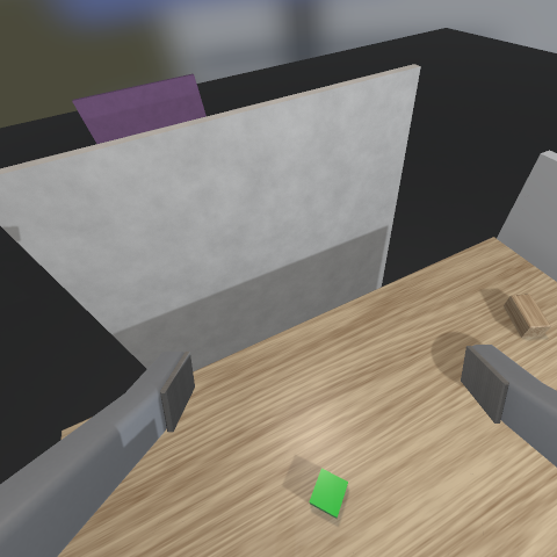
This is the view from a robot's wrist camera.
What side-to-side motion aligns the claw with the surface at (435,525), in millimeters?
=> Around 130 mm to the right.
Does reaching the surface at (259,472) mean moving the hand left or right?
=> It's left for the surface at (259,472).
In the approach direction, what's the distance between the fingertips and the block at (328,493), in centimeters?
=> Estimated 14.9 cm.
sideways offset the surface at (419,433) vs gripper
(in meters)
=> Roughly 0.136 m to the right.
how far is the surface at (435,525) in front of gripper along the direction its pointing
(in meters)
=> About 0.132 m along the axis.
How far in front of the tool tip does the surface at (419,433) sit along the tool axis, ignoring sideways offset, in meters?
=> Looks like 0.207 m.
